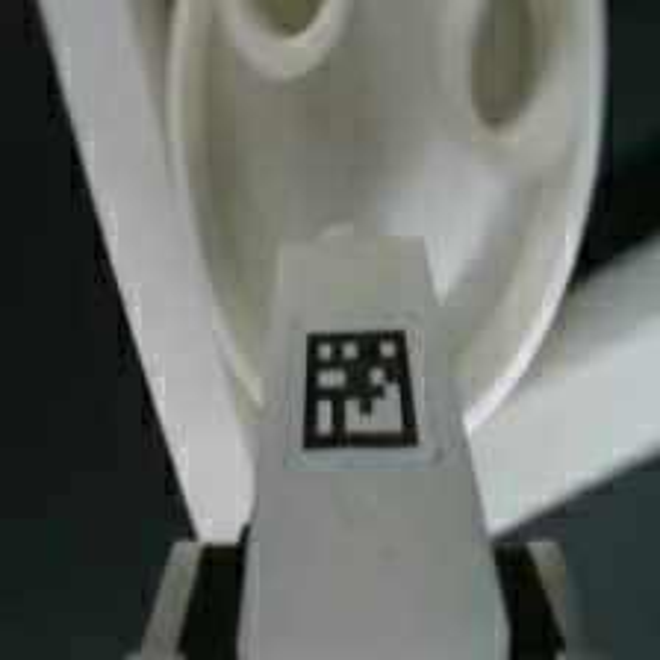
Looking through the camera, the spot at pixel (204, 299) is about 12.5 centimeters away.
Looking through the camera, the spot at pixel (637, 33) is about 13.0 centimeters away.
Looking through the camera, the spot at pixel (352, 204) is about 13.5 centimeters away.
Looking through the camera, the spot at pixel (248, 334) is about 13.2 centimeters away.
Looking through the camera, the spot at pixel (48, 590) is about 17.1 centimeters away.
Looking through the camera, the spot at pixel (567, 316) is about 13.9 centimeters away.
